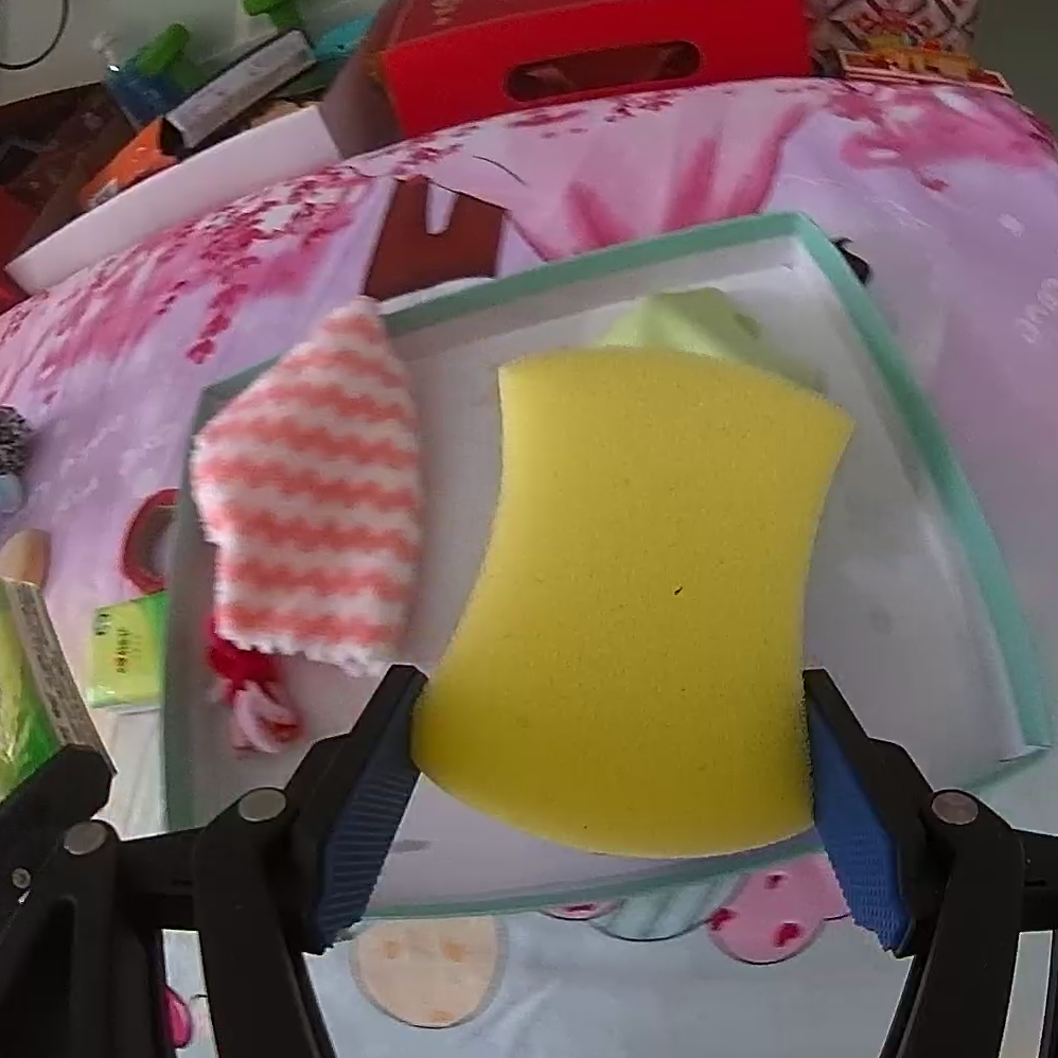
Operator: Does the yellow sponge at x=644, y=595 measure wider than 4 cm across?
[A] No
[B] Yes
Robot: B
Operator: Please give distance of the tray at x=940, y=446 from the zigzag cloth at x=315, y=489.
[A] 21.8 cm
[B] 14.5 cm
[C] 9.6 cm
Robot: A
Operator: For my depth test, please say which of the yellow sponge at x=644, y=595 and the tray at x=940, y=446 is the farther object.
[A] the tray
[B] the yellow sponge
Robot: A
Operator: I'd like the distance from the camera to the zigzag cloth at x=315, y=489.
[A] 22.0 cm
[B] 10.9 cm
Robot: A
